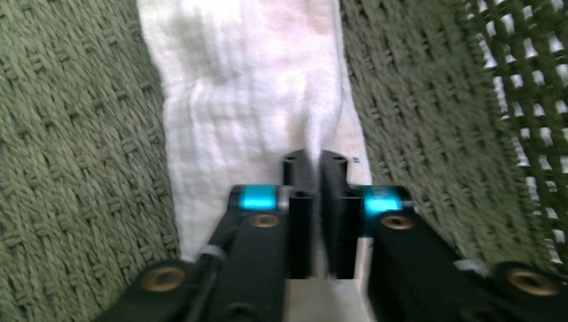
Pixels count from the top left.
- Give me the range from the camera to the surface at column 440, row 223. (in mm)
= 141
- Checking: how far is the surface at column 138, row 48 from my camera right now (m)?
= 0.122
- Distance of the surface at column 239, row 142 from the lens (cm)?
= 10.4
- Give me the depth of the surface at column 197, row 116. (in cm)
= 10.2
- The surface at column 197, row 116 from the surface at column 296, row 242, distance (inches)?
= 2.2
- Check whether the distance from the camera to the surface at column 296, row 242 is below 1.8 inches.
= No
